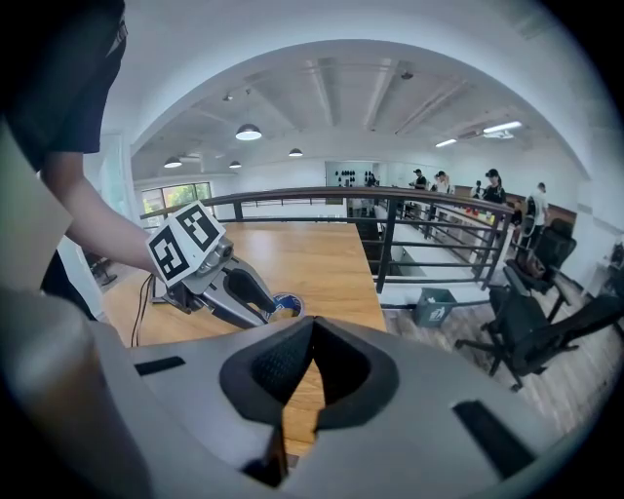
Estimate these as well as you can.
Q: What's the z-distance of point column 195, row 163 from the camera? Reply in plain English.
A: The z-distance from the camera to point column 195, row 163 is 4.0 m.
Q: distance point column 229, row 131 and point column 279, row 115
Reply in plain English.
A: Between point column 229, row 131 and point column 279, row 115, the distance is 1.8 m.
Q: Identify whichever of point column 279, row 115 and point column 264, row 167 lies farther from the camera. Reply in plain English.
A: Of point column 279, row 115 and point column 264, row 167, the one sitting further away is point column 264, row 167.
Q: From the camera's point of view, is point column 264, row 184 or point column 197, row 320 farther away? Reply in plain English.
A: Of point column 197, row 320 and point column 264, row 184, the one sitting further away is point column 264, row 184.
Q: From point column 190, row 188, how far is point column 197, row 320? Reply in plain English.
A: A string stretched from point column 190, row 188 to point column 197, row 320 would measure 7.1 m.
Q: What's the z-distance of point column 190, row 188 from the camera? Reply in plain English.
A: The distance between the lens and point column 190, row 188 is 4.8 m.
